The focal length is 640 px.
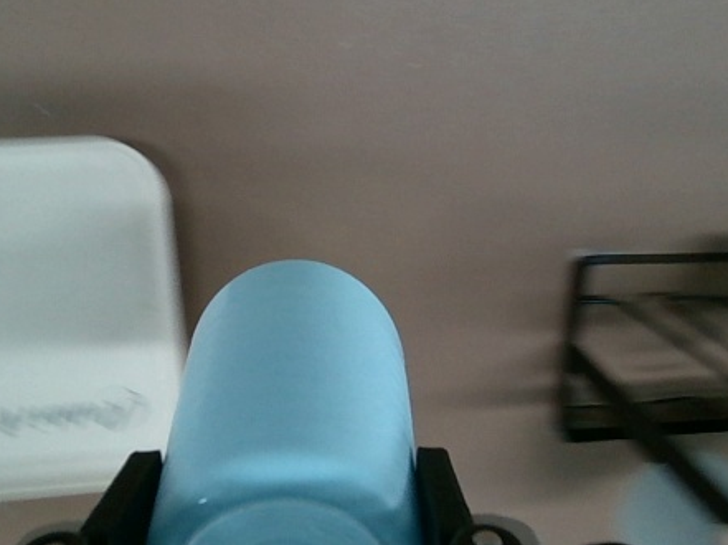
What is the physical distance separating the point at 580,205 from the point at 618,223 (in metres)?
0.030

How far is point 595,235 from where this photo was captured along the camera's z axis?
410 millimetres

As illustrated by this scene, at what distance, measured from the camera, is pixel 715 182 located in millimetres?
410

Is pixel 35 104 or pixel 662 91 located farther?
pixel 662 91

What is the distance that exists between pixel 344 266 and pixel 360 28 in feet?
0.454

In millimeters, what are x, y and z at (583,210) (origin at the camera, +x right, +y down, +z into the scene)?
(136, -39, 403)

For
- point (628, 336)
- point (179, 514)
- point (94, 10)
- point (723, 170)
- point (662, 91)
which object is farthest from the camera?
point (628, 336)

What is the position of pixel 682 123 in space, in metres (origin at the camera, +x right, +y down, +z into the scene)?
(0.193, -0.091, 0.392)

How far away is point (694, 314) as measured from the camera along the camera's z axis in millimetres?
443

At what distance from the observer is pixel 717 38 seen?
37.5 cm

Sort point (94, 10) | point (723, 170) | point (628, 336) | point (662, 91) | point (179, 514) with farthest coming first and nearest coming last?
point (628, 336) > point (723, 170) > point (662, 91) > point (94, 10) > point (179, 514)

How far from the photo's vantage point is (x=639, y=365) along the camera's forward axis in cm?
45.2

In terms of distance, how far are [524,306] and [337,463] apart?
30.8 centimetres

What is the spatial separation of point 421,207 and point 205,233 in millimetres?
129

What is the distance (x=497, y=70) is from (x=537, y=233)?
10.5cm

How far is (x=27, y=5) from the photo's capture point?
0.309 meters

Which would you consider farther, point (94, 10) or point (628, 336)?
point (628, 336)

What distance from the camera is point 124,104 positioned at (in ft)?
1.098

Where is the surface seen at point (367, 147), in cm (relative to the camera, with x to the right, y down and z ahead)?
(0.2, -7.2, 36.6)

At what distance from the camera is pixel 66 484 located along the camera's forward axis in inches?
16.27

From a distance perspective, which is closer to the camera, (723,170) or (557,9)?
(557,9)

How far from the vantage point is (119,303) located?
374 mm

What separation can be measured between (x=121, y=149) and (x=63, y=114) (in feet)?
0.114
